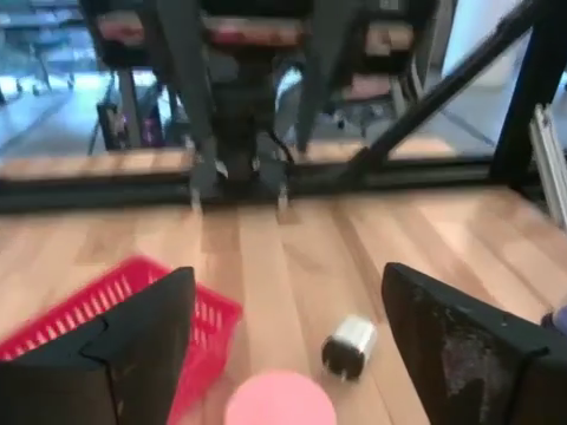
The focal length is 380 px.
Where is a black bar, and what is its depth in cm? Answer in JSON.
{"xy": [556, 28], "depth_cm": 41.1}
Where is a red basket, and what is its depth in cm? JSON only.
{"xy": [136, 273], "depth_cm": 30.5}
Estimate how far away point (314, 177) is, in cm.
50.3
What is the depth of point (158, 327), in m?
0.08
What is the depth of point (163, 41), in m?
0.19
